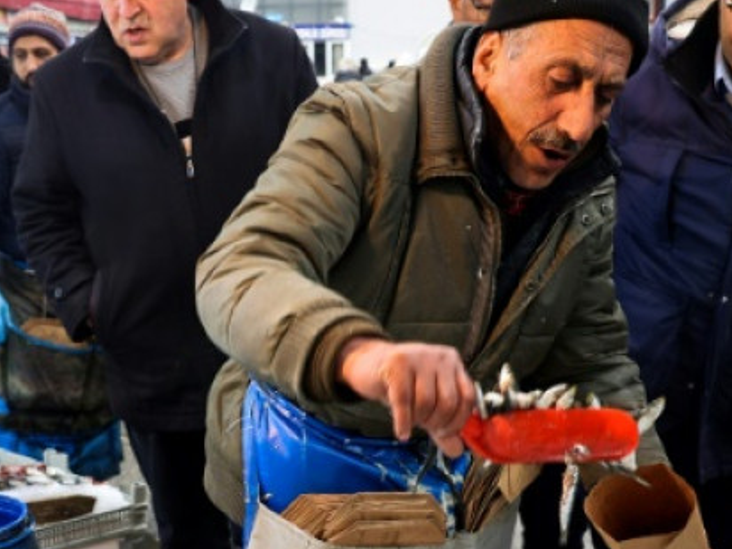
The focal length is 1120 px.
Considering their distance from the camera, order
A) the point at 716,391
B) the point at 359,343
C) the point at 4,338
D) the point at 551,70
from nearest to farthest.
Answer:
the point at 359,343 → the point at 551,70 → the point at 716,391 → the point at 4,338

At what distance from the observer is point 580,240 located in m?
2.49

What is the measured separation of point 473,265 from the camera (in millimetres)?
2417

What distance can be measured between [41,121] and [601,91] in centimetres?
207

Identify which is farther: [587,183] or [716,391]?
[716,391]

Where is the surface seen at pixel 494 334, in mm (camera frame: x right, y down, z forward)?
(270, 132, 2484)

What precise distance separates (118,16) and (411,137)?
1.53 m

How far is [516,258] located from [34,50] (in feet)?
12.1

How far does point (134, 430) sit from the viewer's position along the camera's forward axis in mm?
3707

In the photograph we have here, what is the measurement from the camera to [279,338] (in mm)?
1765

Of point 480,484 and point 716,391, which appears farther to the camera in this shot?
point 716,391

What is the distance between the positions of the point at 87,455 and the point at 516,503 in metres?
3.29

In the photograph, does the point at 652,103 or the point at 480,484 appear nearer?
the point at 480,484

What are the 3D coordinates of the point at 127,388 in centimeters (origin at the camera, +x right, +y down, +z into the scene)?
(-78, 37, 359)

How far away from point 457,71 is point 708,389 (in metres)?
1.46

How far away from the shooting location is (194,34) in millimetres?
3706

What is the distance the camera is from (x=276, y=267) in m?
1.93

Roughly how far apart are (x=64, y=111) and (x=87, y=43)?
23 centimetres

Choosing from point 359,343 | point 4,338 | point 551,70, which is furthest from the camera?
point 4,338

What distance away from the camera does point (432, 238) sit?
237 centimetres

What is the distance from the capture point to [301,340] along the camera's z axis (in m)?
1.73

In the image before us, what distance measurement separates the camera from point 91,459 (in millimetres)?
5216

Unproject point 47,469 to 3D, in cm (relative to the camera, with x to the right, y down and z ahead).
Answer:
(-123, 76, 418)
